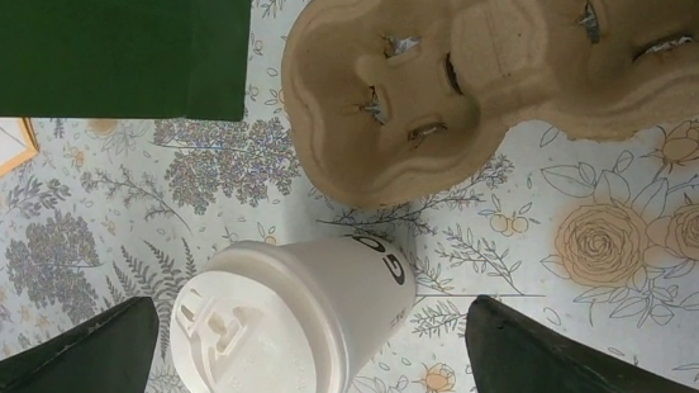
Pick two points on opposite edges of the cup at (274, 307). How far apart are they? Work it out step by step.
Physical size ≈ 7.7 cm
Edge pixels: (213, 257), (355, 375)
Size in the image = √((355 − 213)² + (375 − 257)²) = 185 px
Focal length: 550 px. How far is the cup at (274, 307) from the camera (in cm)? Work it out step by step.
Distance = focal length × physical size ÷ size in the image = 550 × 7.7 ÷ 185 = 22.9 cm
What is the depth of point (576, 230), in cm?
26.6
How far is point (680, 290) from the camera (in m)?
0.248
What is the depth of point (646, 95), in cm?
20.0
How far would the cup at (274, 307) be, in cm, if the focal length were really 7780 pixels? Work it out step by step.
Distance = focal length × physical size ÷ size in the image = 7780 × 7.7 ÷ 185 = 323.8 cm
